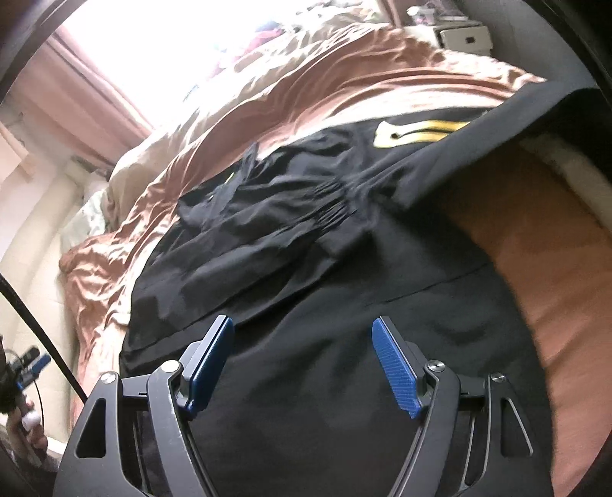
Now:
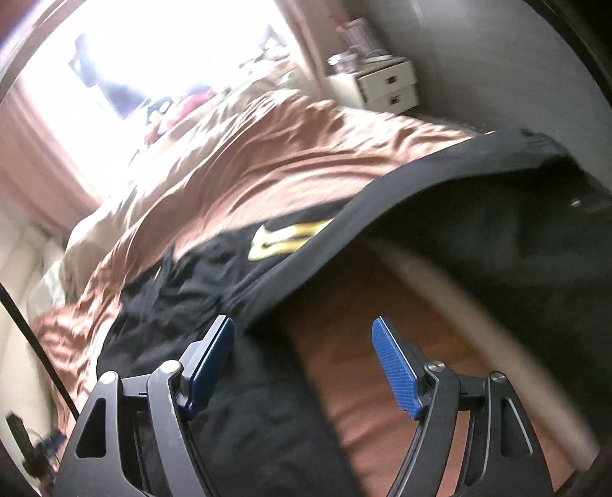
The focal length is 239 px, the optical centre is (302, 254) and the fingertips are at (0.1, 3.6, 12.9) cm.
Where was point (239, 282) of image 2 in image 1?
[367, 169]
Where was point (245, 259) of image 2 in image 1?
[370, 147]
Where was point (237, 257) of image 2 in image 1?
[357, 146]
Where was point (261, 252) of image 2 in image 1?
[391, 141]
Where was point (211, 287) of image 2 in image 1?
[321, 176]
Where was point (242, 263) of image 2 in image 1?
[367, 150]
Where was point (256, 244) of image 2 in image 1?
[381, 135]
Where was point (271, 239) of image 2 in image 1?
[401, 131]
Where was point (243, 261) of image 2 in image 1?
[368, 149]
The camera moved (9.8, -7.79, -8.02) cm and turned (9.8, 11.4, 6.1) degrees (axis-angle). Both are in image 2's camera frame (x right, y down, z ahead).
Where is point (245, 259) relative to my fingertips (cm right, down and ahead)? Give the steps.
In image 1: (370, 147)
Lens distortion: too large to triangulate
Depth by eye ≈ 35.1 cm
Right of the camera ≈ -8.6 cm
Down from the camera ≈ 0.7 cm
Offset = (right, down, depth) - fingertips = (-8.6, 0.7, 35.1) - (0.1, 3.6, 12.9) = (-8.7, -2.9, 22.2) cm
Between the fingers? no
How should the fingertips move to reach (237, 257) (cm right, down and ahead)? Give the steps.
In image 1: (357, 146)
Lens distortion: small
Without the rotation = (357, 146) rotated by (-9.8, -11.4, -6.1) degrees = (298, 191)
Parallax in y = 191 - 257 = -66 px
Pixels from centre = 191 - 254 = -63 px
Depth = (focal length × move down - pixels from centre × move ahead) / parallax = (239 × (-7.79) - (-63) × (-8.02)) / (-66) = (-1861.81 - 505.26) / (-66) = -2367.07 / (-66) = 35.9 cm
Right of the camera ≈ -10.0 cm
Down from the camera ≈ 0.3 cm
Offset = (right, down, depth) - fingertips = (-10.0, 0.3, 35.9) - (0.1, 3.6, 12.9) = (-10.1, -3.3, 23.0) cm
Between the fingers? no
